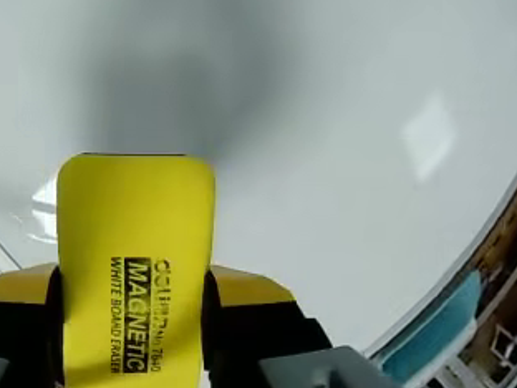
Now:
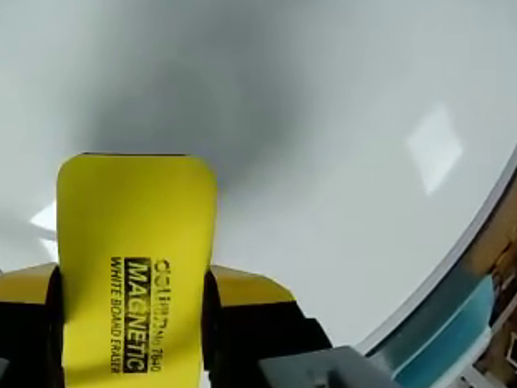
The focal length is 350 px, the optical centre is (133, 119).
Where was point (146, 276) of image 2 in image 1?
moved
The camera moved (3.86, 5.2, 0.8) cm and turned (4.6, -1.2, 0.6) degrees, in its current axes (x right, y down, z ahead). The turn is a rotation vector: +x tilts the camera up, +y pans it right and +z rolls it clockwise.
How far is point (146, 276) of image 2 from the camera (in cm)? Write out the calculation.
Same point in image 1: it moved, so can't triangulate
Depth ≈ 9.2 cm
